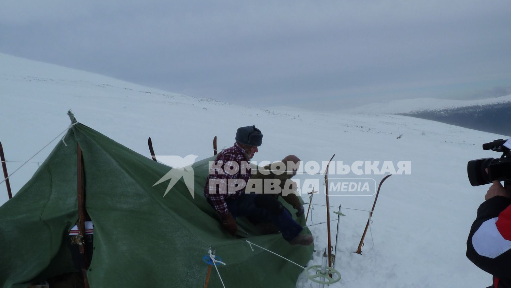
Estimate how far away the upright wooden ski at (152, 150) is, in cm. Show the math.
Endpoints: (148, 137), (154, 161)
True size ~ 38.5 cm
Apparent size = sqrt((154 - 148)**2 + (161 - 137)**2) = 25 px
Focal length ~ 340 px
Distance from the camera = focal length * true size / apparent size = 340 * 38.5 / 25 = 523.6 cm
